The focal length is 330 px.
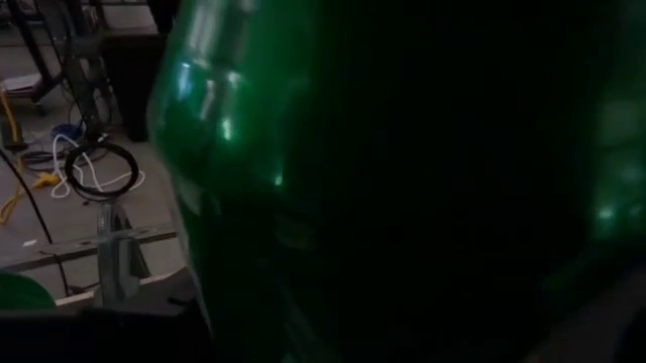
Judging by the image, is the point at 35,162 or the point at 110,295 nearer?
the point at 110,295

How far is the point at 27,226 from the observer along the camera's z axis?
1.406m

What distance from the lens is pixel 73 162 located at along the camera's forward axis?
1636 mm

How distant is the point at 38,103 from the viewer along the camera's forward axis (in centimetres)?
235.2

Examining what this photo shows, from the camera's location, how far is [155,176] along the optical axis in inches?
70.43

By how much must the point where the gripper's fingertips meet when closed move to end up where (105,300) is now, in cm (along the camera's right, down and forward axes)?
(-14.1, 5.0, 8.3)

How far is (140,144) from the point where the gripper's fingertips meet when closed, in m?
2.294

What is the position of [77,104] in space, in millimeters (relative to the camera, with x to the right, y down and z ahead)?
(-1703, -552, 2219)

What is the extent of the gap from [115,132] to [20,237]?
1011 millimetres

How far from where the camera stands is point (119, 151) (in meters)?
1.552

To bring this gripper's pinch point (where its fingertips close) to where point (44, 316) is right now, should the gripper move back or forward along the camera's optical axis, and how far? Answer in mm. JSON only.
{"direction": "back", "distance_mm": 74}

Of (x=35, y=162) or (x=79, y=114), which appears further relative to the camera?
(x=79, y=114)

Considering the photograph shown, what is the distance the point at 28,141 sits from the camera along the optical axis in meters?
1.917

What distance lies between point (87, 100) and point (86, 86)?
92mm

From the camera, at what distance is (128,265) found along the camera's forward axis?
21.6 centimetres

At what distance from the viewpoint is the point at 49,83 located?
239.9 centimetres

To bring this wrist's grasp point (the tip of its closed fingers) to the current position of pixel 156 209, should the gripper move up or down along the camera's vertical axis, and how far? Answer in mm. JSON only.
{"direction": "down", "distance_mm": 100}

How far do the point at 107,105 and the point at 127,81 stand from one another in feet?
1.172

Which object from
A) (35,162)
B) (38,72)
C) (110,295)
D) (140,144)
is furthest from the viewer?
(38,72)

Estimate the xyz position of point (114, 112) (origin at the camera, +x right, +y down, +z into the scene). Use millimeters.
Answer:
(-1429, -491, 2196)

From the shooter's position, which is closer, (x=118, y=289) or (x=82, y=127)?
(x=118, y=289)

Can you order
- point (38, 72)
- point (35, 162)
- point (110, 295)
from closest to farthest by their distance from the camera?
1. point (110, 295)
2. point (35, 162)
3. point (38, 72)

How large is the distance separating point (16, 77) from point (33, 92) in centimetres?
24.9

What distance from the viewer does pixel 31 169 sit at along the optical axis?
1705 mm

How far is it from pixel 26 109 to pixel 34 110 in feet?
0.155

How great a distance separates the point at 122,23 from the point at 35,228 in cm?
172.2

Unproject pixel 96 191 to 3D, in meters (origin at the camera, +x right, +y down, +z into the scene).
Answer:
(-1.119, 0.031, 1.583)
